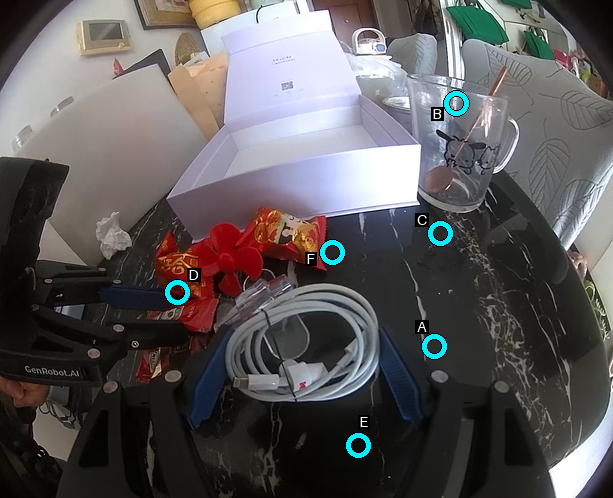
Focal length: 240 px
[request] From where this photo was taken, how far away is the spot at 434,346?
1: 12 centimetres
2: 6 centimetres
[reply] 1: 12 centimetres
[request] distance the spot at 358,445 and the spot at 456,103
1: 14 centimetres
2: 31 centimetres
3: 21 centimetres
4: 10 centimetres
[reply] 3: 21 centimetres
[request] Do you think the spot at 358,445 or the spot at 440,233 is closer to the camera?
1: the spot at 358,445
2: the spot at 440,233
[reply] 1: the spot at 358,445
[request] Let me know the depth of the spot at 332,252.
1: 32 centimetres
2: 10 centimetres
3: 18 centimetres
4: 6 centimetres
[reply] 3: 18 centimetres
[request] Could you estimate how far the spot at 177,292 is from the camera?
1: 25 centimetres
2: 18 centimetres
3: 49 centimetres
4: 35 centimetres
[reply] 2: 18 centimetres
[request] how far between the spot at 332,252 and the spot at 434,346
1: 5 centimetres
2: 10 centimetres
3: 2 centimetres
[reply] 2: 10 centimetres
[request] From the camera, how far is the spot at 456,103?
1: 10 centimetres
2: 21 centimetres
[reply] 1: 10 centimetres
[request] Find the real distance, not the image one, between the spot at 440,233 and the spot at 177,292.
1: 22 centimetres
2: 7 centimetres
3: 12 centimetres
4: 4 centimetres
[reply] 1: 22 centimetres
